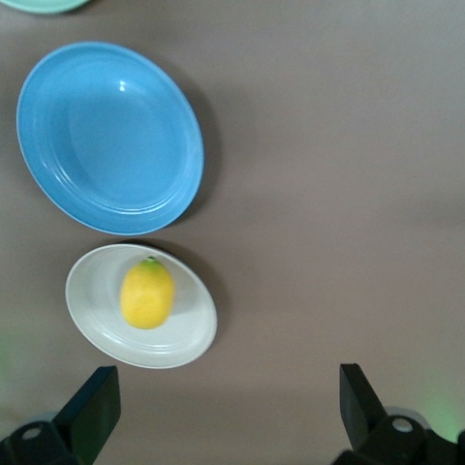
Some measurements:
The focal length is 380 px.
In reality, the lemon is 60 mm wide.
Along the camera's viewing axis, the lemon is 419 mm out.
